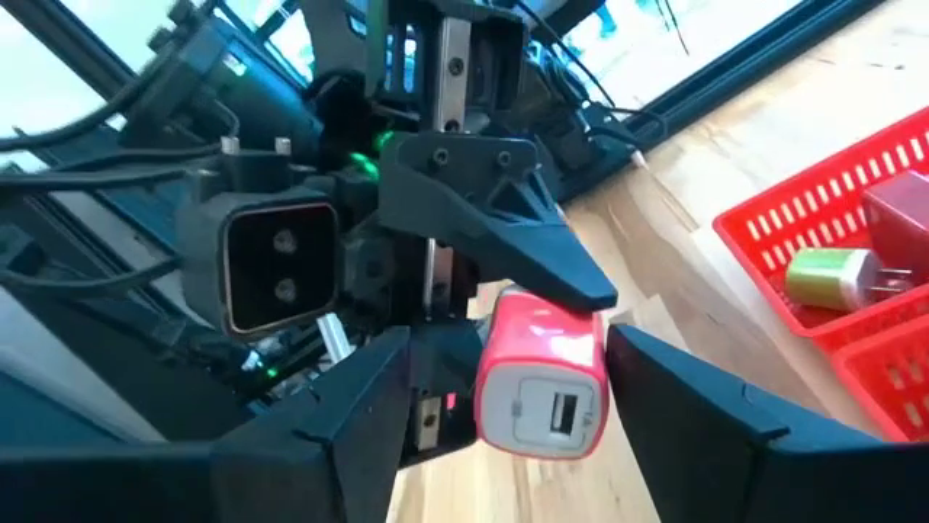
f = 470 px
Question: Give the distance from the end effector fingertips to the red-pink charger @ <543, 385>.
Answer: approximately 1.2 cm

